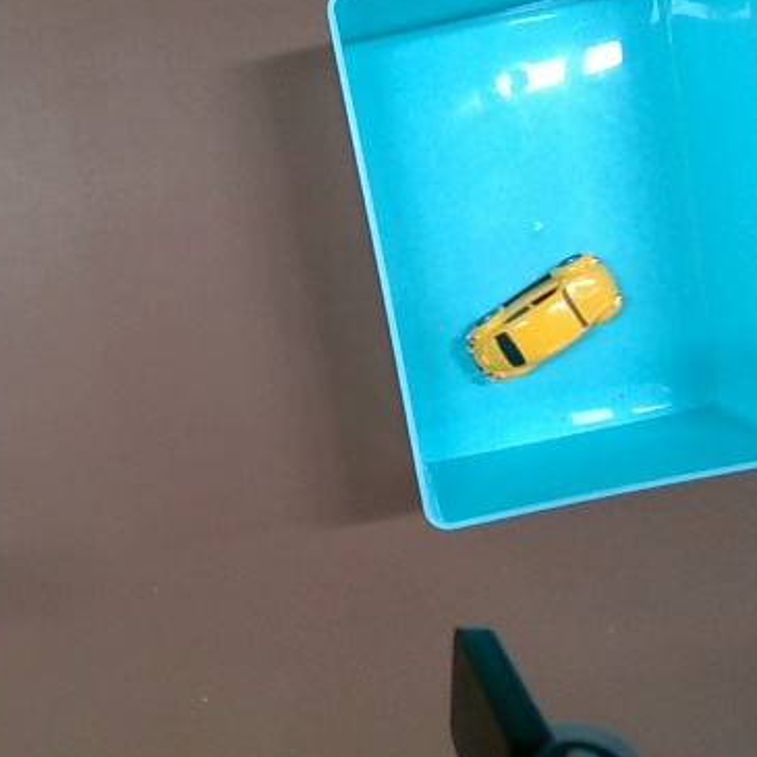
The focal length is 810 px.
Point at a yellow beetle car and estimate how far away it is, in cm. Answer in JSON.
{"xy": [571, 299], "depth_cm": 53.5}
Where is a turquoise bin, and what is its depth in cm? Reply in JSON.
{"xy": [571, 92], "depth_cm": 54.5}
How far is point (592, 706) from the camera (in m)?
0.615
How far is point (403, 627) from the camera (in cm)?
60.8
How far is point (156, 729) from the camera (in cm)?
62.4
